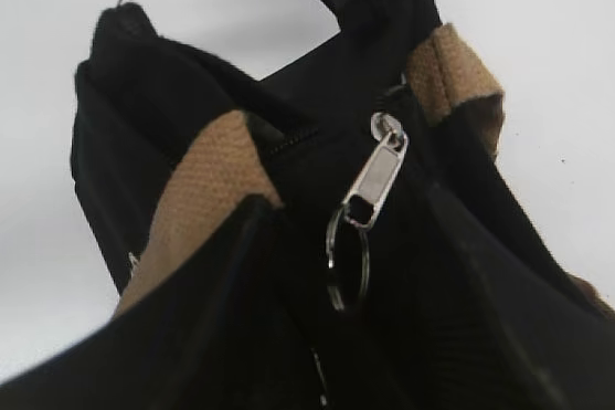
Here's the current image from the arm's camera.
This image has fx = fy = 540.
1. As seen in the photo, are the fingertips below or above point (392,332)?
above
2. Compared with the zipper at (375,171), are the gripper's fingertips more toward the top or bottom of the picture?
bottom
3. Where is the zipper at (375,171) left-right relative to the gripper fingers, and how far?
7mm right
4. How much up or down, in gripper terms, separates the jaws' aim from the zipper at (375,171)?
7mm up
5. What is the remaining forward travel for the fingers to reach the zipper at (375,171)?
17mm
